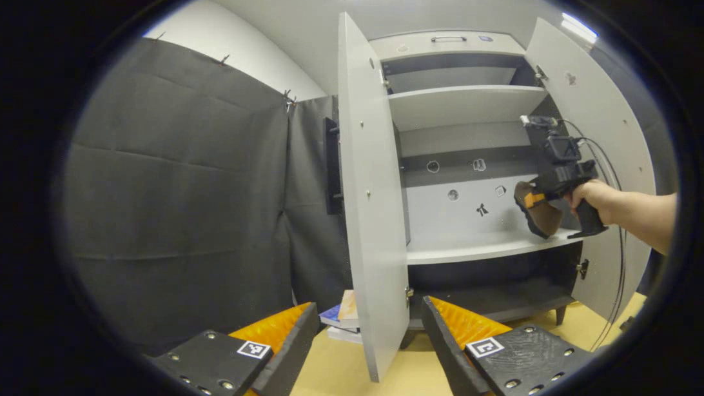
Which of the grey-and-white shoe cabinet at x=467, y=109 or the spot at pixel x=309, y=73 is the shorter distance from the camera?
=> The grey-and-white shoe cabinet at x=467, y=109.
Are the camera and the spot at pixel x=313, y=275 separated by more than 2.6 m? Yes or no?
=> No.
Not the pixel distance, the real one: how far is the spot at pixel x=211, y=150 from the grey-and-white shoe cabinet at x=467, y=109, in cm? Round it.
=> 104 cm.
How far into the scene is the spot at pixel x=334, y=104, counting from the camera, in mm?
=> 1165 mm.
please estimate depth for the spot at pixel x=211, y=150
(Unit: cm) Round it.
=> 78 cm.
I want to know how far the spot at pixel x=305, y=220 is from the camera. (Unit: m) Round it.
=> 1.09 m.
